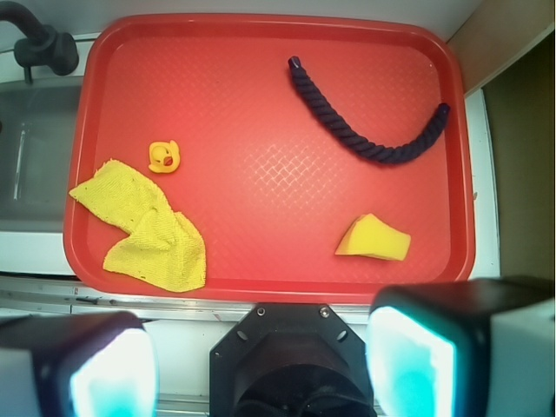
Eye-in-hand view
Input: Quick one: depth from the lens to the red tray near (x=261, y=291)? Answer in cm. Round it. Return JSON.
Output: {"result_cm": 27}
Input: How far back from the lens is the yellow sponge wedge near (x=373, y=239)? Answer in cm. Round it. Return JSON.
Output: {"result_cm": 26}
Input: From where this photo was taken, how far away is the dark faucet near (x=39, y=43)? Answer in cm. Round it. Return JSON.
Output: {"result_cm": 28}
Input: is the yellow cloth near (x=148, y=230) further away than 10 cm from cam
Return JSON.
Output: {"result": true}
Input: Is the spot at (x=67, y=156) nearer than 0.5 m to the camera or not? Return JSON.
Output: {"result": true}
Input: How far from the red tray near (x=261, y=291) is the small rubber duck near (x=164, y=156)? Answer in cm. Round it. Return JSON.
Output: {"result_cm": 16}
